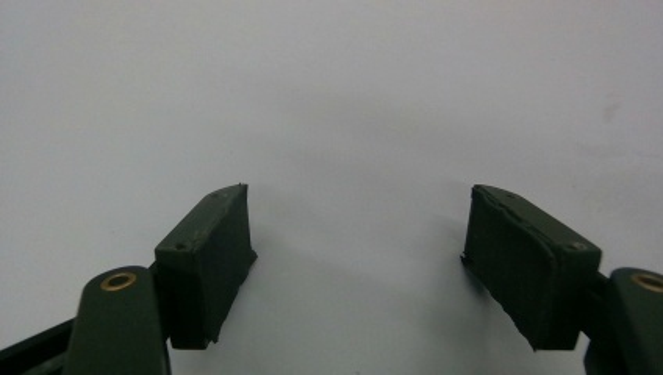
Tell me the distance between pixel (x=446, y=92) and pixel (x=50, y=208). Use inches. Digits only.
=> 5.9
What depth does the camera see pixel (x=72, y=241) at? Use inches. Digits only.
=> 4.2
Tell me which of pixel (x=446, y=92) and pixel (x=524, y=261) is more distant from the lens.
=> pixel (x=446, y=92)
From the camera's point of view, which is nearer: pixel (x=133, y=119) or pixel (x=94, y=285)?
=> pixel (x=94, y=285)
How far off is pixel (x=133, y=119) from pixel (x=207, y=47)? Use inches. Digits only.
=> 1.8
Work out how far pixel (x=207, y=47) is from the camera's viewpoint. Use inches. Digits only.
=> 6.0
